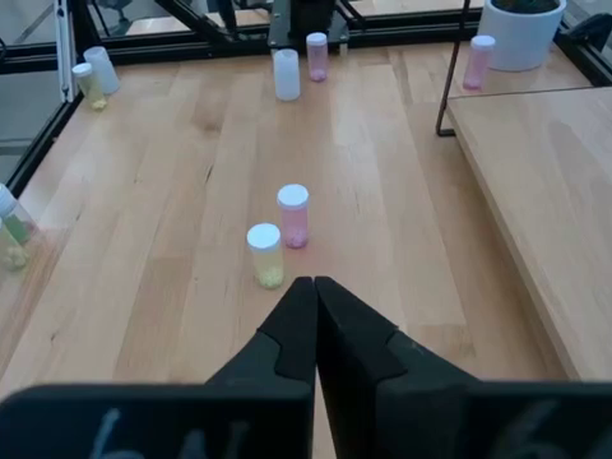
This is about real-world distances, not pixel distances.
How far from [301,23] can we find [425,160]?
1.029 ft

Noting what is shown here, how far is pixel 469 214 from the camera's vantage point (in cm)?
41.6

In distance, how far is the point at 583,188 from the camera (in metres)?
0.370

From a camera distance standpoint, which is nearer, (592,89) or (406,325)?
(406,325)

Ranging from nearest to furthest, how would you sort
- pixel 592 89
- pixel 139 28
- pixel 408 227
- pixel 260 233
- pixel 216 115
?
pixel 260 233
pixel 408 227
pixel 592 89
pixel 216 115
pixel 139 28

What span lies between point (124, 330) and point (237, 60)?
48.6 cm

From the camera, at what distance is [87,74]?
0.550m

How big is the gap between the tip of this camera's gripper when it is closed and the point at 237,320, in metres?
0.252

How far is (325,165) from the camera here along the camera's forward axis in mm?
479

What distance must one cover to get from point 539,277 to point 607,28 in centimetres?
50.6

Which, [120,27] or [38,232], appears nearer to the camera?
[38,232]

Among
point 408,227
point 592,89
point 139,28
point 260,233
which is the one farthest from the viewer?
point 139,28

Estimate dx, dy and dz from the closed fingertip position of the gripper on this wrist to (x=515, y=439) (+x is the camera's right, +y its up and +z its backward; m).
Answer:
(0.016, -0.001, 0.074)

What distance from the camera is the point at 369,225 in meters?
0.414

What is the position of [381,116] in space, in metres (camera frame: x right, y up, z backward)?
(0.097, 0.146, -0.537)

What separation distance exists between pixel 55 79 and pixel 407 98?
0.600 metres

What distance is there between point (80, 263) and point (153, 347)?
0.438 feet

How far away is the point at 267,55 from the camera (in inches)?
26.36

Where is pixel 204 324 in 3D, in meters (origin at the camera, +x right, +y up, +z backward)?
(-0.087, -0.081, -0.347)

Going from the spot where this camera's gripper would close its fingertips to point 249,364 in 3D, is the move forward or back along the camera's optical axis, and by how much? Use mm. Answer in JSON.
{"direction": "back", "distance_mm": 48}

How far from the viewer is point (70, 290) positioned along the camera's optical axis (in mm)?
375

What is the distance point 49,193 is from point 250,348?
508 mm

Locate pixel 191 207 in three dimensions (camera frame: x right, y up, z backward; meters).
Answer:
(-0.126, 0.025, -0.442)

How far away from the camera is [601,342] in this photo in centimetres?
27.6

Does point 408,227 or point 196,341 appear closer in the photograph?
point 196,341

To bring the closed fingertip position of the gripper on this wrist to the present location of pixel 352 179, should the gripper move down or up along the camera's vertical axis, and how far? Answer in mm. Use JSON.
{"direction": "up", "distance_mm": 73}

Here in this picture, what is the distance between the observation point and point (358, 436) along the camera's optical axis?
72 mm
